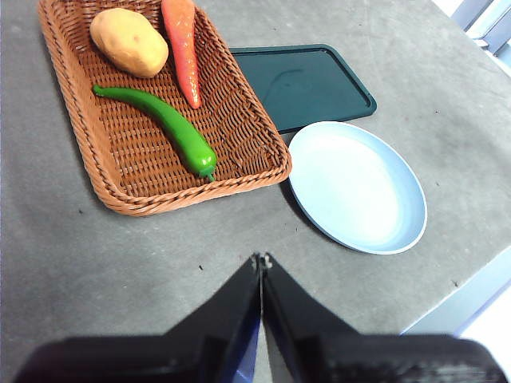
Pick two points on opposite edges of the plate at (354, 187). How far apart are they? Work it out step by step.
Actual size ~ 19.4 cm
Opposite edges: (291, 141), (421, 236)
Size in pixels = sqrt((421 - 291)**2 + (236 - 141)**2) = 161 px
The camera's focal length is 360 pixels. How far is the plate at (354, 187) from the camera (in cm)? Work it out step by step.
Depth = focal length * actual size / size in pixels = 360 * 19.4 / 161 = 43.4 cm
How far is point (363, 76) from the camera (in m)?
0.630
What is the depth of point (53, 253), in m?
0.307
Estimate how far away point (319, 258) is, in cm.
39.6
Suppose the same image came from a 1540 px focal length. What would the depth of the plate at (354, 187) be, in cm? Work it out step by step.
Depth = focal length * actual size / size in pixels = 1540 * 19.4 / 161 = 185.6 cm
